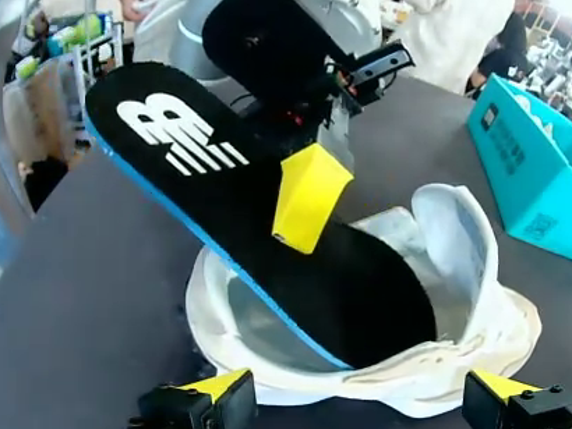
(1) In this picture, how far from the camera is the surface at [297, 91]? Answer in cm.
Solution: 17.1
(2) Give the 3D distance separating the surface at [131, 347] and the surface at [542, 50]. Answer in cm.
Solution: 527.9
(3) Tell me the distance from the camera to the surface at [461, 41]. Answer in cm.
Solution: 86.2
